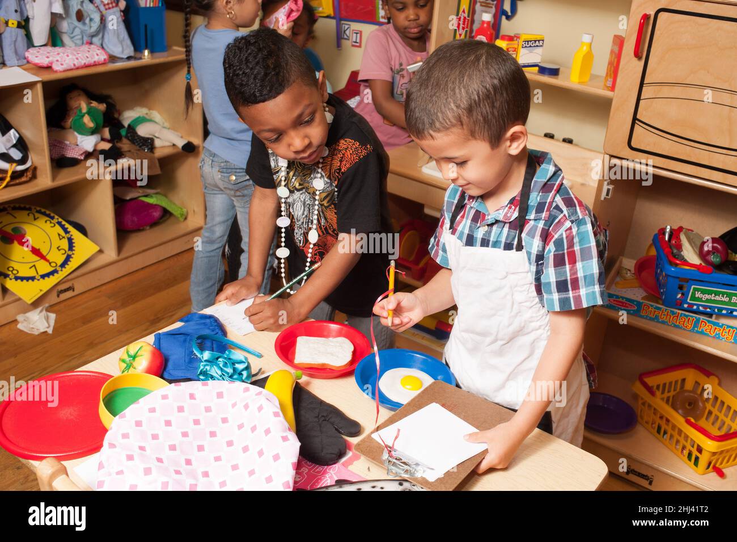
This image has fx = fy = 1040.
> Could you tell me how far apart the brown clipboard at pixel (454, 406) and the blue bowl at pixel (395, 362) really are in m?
Approximately 0.17 metres.
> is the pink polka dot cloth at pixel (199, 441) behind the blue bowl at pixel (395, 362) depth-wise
No.
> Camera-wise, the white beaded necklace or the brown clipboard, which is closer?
The brown clipboard.
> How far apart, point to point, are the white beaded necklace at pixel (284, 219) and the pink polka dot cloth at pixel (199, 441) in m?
Approximately 0.61 metres.
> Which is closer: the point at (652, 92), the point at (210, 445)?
The point at (210, 445).
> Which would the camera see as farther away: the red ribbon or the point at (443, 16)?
The point at (443, 16).
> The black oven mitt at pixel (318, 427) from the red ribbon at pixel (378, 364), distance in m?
Approximately 0.13 metres.
